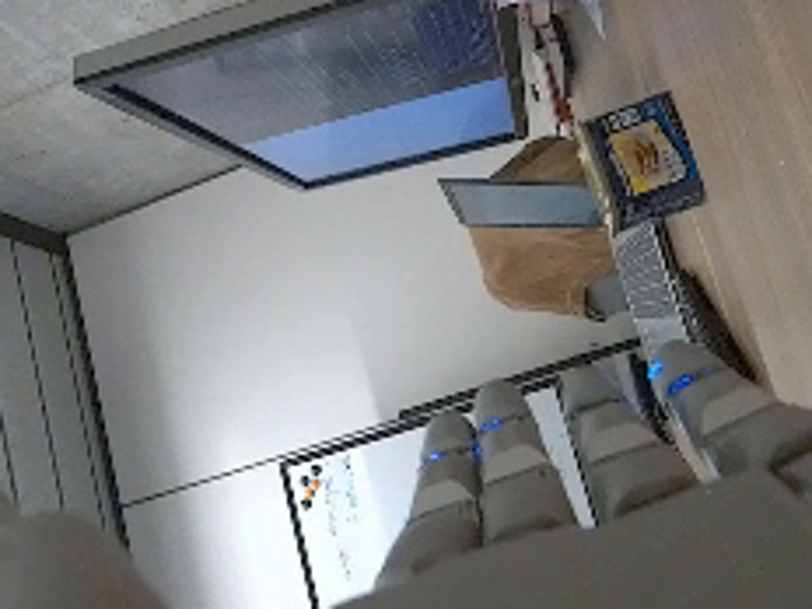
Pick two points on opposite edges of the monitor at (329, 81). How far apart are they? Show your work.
True span ≈ 36.1 cm
Opposite edges: (164, 127), (512, 32)
Apparent span = √((512 - 164)² + (127 - 32)²) = 361 px
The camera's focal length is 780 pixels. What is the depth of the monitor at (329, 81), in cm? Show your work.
Distance = focal length × true span / apparent span = 780 × 36.1 / 361 = 78.0 cm
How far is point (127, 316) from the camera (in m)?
2.550
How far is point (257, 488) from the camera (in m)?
2.369
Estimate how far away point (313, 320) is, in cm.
239.3
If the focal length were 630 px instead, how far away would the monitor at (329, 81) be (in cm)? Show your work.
Distance = focal length × true span / apparent span = 630 × 36.1 / 361 = 63.0 cm
